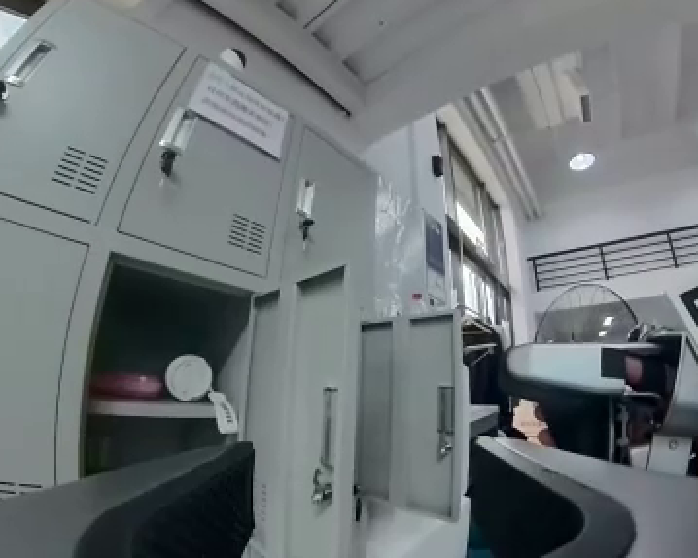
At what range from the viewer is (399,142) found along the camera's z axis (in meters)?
2.099

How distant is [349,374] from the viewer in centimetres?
30.6

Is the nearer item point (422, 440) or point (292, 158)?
point (422, 440)

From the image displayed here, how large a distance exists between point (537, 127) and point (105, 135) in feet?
19.385

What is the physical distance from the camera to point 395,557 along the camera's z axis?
0.539m

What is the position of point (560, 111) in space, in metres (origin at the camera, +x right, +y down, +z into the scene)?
(3.479, -2.846, 3.893)

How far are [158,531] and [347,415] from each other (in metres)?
0.272

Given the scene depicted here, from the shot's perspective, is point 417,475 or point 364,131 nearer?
point 417,475

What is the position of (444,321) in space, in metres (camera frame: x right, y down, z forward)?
(0.196, 0.088, 0.583)

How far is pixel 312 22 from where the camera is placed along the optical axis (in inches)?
50.78

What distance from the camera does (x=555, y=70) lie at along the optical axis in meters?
3.297

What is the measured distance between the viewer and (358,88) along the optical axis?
1601 mm

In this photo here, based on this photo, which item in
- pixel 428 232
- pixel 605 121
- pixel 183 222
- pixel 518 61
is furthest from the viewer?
pixel 605 121

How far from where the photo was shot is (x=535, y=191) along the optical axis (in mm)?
5545

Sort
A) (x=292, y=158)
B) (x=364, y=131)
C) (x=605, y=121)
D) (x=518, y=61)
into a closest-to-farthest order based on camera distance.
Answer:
(x=292, y=158) → (x=518, y=61) → (x=364, y=131) → (x=605, y=121)

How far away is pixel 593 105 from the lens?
352.6 centimetres

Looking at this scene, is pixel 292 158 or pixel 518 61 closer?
pixel 292 158

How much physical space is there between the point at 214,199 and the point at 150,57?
31.4 centimetres

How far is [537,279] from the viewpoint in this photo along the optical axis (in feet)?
18.325

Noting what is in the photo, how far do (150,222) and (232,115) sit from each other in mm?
289

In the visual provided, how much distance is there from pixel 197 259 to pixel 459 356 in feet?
1.664

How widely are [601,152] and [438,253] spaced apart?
5.042m

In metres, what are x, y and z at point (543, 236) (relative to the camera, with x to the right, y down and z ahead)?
(4.186, -0.970, 5.621)
